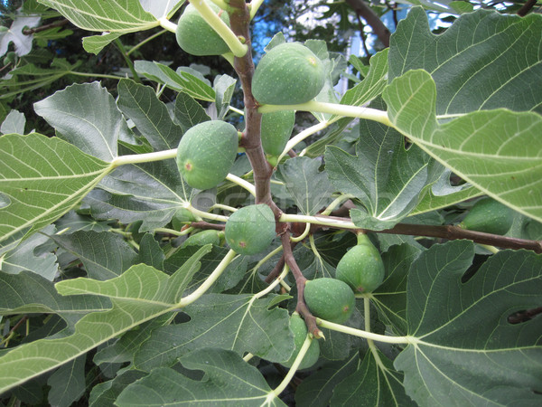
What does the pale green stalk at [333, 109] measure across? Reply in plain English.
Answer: Side to side, the width of the pale green stalk at [333, 109] is about 0.6 cm.
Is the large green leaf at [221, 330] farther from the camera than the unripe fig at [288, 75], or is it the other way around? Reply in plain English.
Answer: Out of the large green leaf at [221, 330] and the unripe fig at [288, 75], the one further from the camera is the large green leaf.
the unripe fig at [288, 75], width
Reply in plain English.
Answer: For the unripe fig at [288, 75], the width is 3.6 cm.
